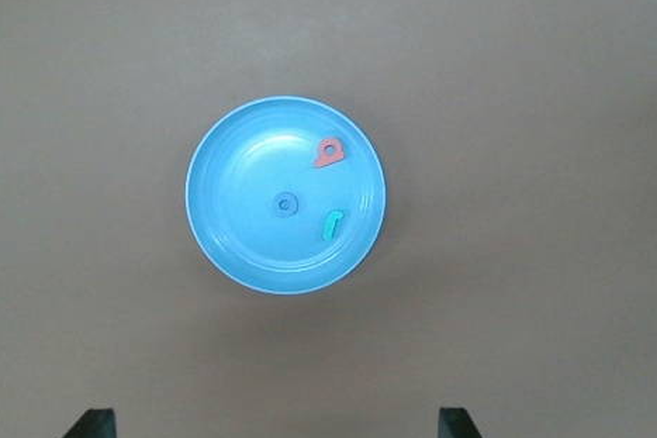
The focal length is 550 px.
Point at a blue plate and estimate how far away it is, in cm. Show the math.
Pixel: (286, 178)
Edges: (186, 195), (384, 195)
Size in pixels = 384 - 186 = 198 px
True size ≈ 19.6 cm
Distance from the camera = focal length × true size / size in pixels = 550 × 19.6 / 198 = 54.4 cm
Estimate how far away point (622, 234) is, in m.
0.578
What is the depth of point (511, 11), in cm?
53.7
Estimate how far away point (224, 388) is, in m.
0.595
